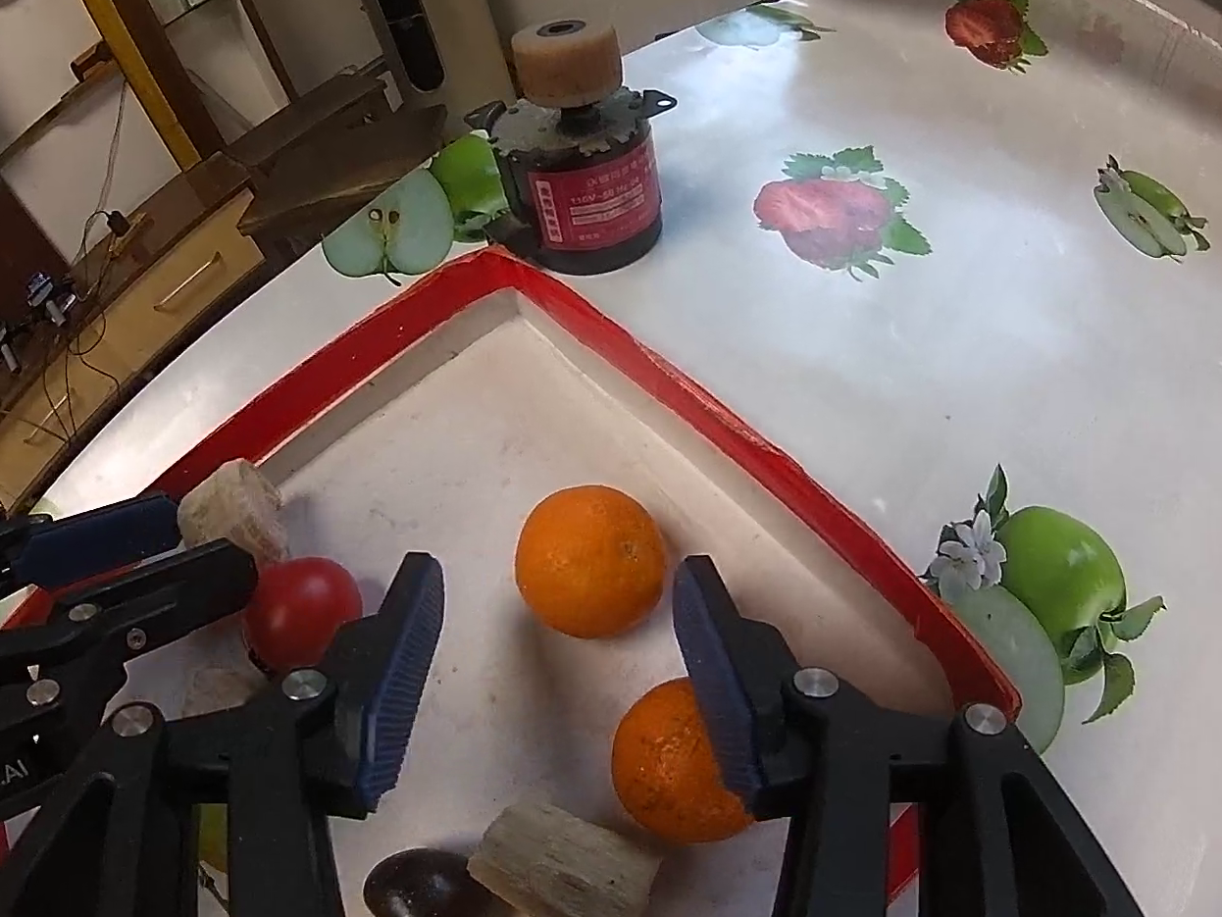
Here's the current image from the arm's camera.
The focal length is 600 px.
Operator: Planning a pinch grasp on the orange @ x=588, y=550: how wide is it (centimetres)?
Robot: approximately 3.4 centimetres
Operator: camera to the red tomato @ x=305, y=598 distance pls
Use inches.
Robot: approximately 5.4 inches
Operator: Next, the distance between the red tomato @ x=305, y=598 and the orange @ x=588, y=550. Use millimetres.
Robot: approximately 72 millimetres
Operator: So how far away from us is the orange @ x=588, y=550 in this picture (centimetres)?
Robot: approximately 12.5 centimetres
